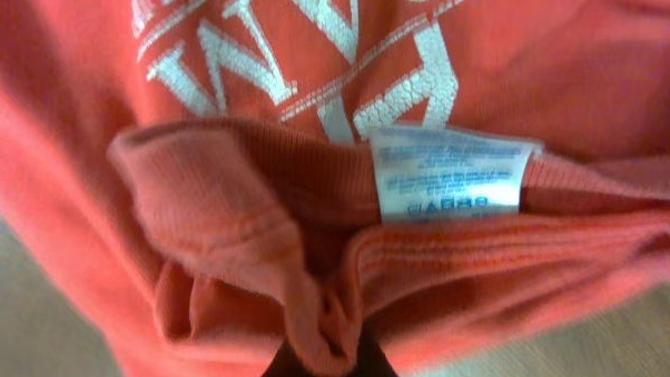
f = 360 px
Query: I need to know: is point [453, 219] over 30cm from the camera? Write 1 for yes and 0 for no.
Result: 0
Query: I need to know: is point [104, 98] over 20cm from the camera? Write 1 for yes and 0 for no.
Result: 0
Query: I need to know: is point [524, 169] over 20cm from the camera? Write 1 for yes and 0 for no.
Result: 0
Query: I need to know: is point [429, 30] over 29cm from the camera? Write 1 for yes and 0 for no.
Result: 0
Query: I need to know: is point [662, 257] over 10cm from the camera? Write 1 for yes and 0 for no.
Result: 1
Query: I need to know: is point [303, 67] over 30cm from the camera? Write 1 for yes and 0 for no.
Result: 0
